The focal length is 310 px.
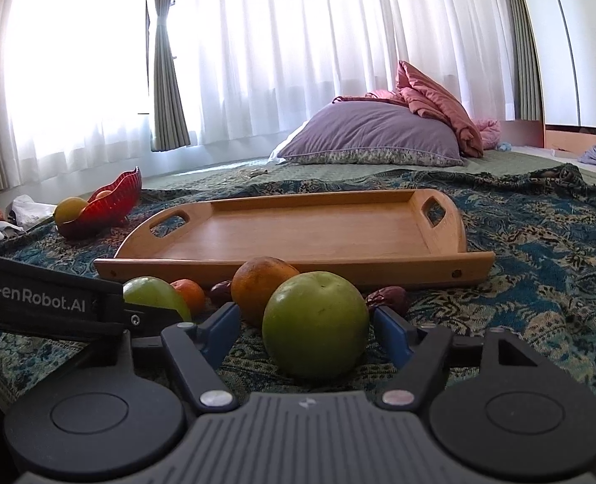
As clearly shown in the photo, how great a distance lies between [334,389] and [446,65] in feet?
6.053

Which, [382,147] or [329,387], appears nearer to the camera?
[329,387]

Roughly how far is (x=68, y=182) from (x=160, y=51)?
971 mm

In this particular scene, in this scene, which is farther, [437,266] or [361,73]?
[361,73]

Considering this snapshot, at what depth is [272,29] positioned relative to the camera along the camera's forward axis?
4.924 ft

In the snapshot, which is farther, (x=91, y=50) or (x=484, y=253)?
(x=91, y=50)

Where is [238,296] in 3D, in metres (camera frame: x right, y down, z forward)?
(-0.037, 0.034, 0.191)

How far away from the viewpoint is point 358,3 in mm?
1356

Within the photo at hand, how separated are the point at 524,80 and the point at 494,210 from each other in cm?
160.1

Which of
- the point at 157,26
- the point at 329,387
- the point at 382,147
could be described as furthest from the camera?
the point at 157,26

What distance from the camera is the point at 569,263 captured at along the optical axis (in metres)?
0.196

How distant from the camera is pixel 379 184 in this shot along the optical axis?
57.3 centimetres

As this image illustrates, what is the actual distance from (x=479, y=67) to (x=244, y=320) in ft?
6.087

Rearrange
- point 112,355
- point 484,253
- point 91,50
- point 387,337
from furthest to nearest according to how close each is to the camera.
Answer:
point 91,50, point 484,253, point 387,337, point 112,355

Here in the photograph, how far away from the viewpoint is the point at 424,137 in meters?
0.889

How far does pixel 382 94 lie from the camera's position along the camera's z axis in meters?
1.213

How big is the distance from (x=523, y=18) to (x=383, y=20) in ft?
2.807

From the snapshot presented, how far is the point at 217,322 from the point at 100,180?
1.597 metres

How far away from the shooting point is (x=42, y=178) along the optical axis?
951mm

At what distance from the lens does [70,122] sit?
1079 mm

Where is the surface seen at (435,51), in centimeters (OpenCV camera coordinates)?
(76.5, -106.8, 138.7)

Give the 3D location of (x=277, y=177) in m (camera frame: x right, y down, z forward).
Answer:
(-0.058, -0.185, 0.884)

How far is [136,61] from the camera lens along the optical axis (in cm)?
153.0
